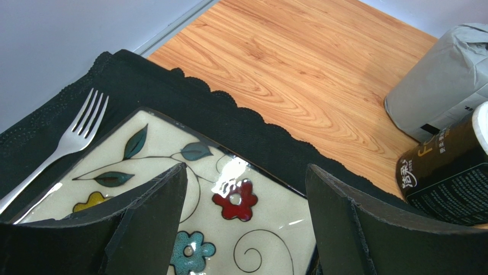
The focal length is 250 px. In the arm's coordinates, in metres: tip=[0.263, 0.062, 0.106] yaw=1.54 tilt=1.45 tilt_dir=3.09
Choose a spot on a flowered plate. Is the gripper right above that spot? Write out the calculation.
Flowered plate: at (244, 235)
Going straight down, the gripper lands at: (229, 210)
Gap right in the image ≈ 0.014 m
Gap up in the image ≈ -0.020 m
Image right, in the arm's axes = (cos(yaw), sin(yaw)) = (cos(1.54), sin(1.54)) = (0.031, 1.000)
Image up, in the arm's axes = (-sin(yaw), cos(yaw)) = (-1.000, 0.031)
Move = gap right · image right + gap up · image up = 0.014 · (0.031, 1.000) + (-0.020) · (-1.000, 0.031) = (0.020, 0.013) m
Goal = tip + move = (0.263, 0.062) + (0.020, 0.013) = (0.283, 0.075) m
Length of the move = √(0.020² + 0.013²) = 0.024 m
Lined up (within 0.02 m)? 0.024 ≥ 0.02, so no
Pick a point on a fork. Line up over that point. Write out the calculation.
Fork: at (77, 138)
Going straight down, the gripper lands at: (229, 210)
Gap right in the image ≈ -0.149 m
Gap up in the image ≈ 0.061 m
Image right, in the arm's axes = (cos(yaw), sin(yaw)) = (cos(1.54), sin(1.54)) = (0.031, 1.000)
Image up, in the arm's axes = (-sin(yaw), cos(yaw)) = (-1.000, 0.031)
Move = gap right · image right + gap up · image up = -0.149 · (0.031, 1.000) + 0.061 · (-1.000, 0.031) = (-0.066, -0.147) m
Goal = tip + move = (0.263, 0.062) + (-0.066, -0.147) = (0.197, -0.085) m
Length of the move = √((-0.066)² + (-0.147)²) = 0.161 m
Already lined up (within 0.02 m)? 0.161 ≥ 0.02, so no
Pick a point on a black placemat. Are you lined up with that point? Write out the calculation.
Black placemat: at (139, 84)
Going straight down, the gripper lands at: (229, 210)
Gap right in the image ≈ -0.106 m
Gap up in the image ≈ 0.131 m
Image right, in the arm's axes = (cos(yaw), sin(yaw)) = (cos(1.54), sin(1.54)) = (0.031, 1.000)
Image up, in the arm's axes = (-sin(yaw), cos(yaw)) = (-1.000, 0.031)
Move = gap right · image right + gap up · image up = -0.106 · (0.031, 1.000) + 0.131 · (-1.000, 0.031) = (-0.134, -0.102) m
Goal = tip + move = (0.263, 0.062) + (-0.134, -0.102) = (0.129, -0.040) m
Length of the move = √((-0.134)² + (-0.102)²) = 0.168 m
Lined up (within 0.02 m)? 0.168 ≥ 0.02, so no
